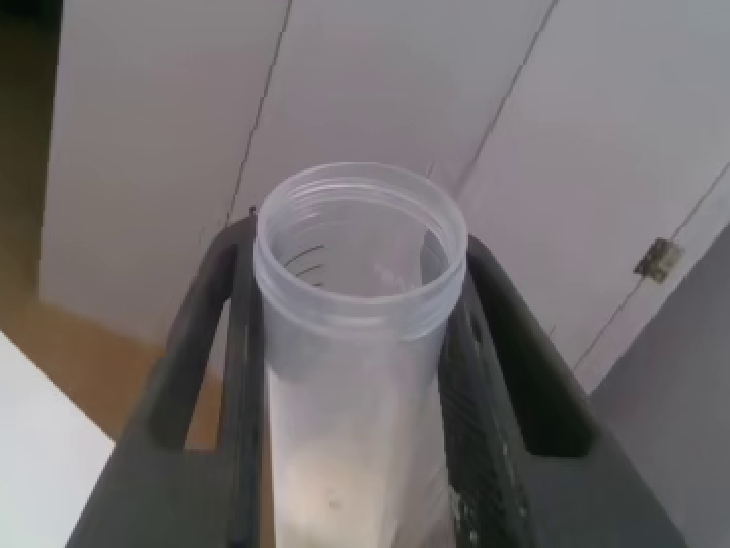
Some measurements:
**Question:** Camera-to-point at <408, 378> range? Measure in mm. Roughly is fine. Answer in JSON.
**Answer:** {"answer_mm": 114}

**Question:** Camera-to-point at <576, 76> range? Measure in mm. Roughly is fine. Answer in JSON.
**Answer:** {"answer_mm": 845}

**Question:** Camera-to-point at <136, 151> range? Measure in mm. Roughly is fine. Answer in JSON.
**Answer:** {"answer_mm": 1275}

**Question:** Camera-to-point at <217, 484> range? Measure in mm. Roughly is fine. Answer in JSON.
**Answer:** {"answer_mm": 74}

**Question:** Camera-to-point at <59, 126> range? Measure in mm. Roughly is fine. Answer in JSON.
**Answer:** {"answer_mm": 1271}

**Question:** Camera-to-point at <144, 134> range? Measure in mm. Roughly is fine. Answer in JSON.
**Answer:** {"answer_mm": 1253}

